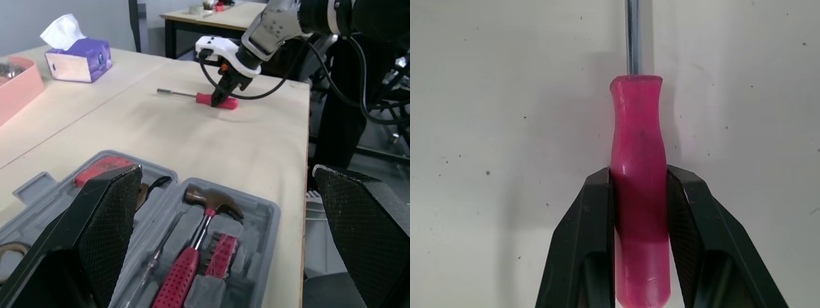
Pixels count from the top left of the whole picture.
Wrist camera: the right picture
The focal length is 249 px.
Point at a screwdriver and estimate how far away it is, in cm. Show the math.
Position in the image: (636, 115)
Opposite edges: (611, 155), (664, 153)
Size in the image = sqrt((664 - 611)**2 + (155 - 153)**2) = 53 px
Actual size ~ 1.9 cm
Depth = focal length * actual size / size in the image = 249 * 1.9 / 53 = 8.9 cm
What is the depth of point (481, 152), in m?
0.094
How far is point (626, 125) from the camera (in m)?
0.087
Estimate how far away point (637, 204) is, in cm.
8.5
